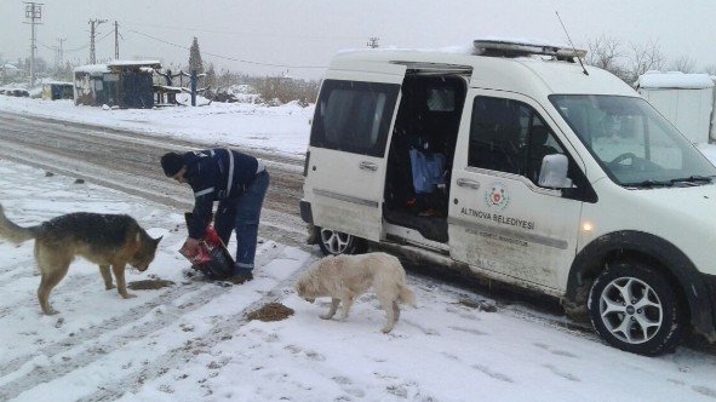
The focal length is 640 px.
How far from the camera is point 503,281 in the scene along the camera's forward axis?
19.8ft

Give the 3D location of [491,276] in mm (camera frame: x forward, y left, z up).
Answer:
(6149, -1277, -725)

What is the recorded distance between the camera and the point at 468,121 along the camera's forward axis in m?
6.39

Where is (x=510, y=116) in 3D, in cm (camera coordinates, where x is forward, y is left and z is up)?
(607, -144, 80)

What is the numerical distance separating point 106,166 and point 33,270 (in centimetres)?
814

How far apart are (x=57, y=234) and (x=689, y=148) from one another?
5959 millimetres

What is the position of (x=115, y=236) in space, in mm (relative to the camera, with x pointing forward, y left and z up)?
(6166, 2307, -340)

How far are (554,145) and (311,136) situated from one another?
322 centimetres

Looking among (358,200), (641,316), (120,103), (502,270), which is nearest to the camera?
(641,316)

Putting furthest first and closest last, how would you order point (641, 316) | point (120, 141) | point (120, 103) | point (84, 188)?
point (120, 103) > point (120, 141) > point (84, 188) > point (641, 316)

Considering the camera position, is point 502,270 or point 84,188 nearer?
point 502,270

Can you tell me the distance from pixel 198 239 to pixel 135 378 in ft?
7.23

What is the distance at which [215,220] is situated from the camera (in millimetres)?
7144

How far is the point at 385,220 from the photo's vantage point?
23.8 feet

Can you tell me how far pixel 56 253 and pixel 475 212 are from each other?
3.85 meters

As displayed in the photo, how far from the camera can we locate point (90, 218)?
5949 millimetres

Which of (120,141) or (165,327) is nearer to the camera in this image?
(165,327)

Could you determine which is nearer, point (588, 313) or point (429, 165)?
point (588, 313)

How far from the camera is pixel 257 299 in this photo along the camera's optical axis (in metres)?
6.40

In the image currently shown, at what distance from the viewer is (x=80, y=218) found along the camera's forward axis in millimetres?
5872

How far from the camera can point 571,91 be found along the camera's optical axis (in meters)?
6.00

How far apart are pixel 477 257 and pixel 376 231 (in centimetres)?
138

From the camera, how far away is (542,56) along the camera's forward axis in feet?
22.2
